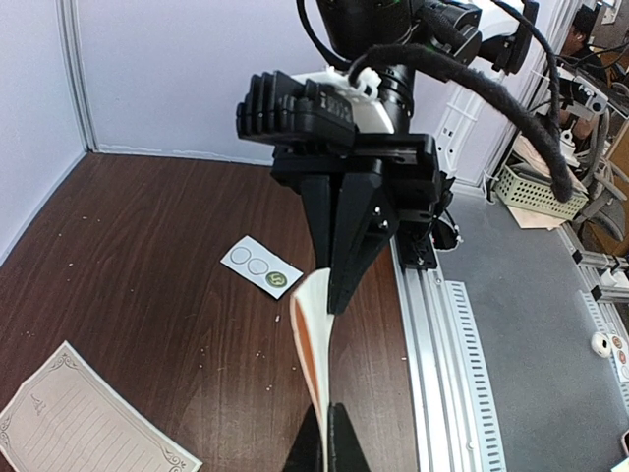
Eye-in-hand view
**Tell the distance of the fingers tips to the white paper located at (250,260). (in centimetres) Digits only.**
42.9

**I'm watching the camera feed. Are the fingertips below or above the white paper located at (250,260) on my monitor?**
below

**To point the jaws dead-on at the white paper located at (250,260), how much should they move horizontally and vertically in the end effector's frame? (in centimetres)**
11.9 left / 14.1 down

